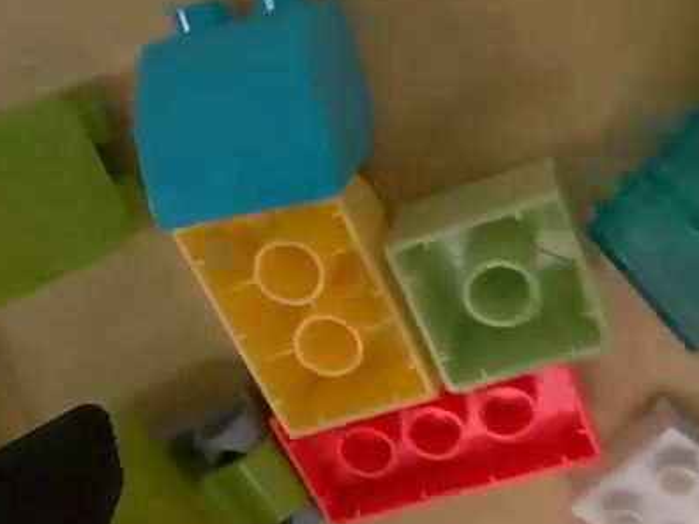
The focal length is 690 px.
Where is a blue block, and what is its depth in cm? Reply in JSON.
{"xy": [246, 115], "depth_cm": 11.2}
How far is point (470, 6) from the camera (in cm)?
13.1
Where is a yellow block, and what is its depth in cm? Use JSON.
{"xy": [292, 300], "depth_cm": 12.8}
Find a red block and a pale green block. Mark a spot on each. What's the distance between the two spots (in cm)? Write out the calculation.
Red block: at (440, 440), depth ≈ 15.4 cm
Pale green block: at (502, 281), depth ≈ 13.0 cm
Offset across the image ≈ 4.0 cm
Depth offset = 15.4 − 13.0 = 2.4 cm
Total distance = √(offset across the image² + depth offset²) = √(4.0² + 2.4²) = 4.7 cm
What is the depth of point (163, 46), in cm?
11.8
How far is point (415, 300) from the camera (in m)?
0.126
